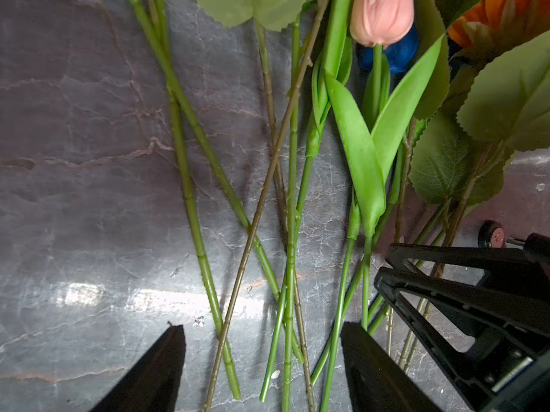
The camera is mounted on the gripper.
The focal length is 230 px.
[INFO] the spot at column 471, row 315 distance to camera: 0.127m.
[INFO] depth of the spot at column 393, row 295: 0.161m.
[INFO] the spot at column 139, row 301 depth from viewpoint: 0.134m.
[INFO] the spot at column 12, row 380 vs the spot at column 394, row 63 farther: The spot at column 394, row 63.
[INFO] depth to the spot at column 163, row 327: 0.142m.
[INFO] viewer distance to the spot at column 374, row 100: 0.157m.
